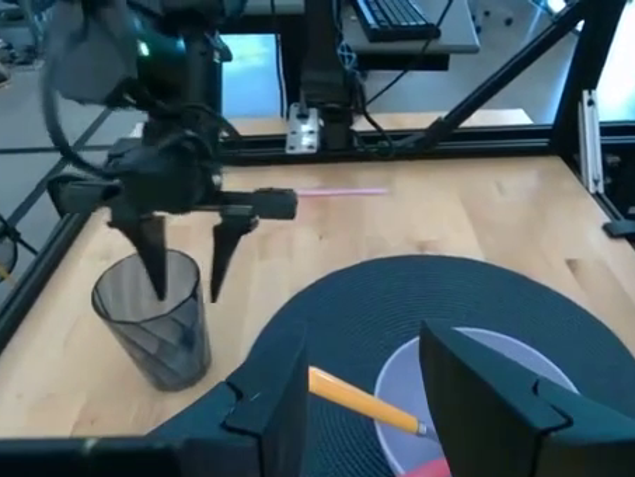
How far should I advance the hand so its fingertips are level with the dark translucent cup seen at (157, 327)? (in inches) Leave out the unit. 8.8
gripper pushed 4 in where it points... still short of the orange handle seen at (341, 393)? Yes
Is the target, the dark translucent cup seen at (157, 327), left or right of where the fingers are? left
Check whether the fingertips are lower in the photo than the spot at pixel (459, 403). No
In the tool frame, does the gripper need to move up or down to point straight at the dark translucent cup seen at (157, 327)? down
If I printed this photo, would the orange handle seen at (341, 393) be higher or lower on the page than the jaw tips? Lower
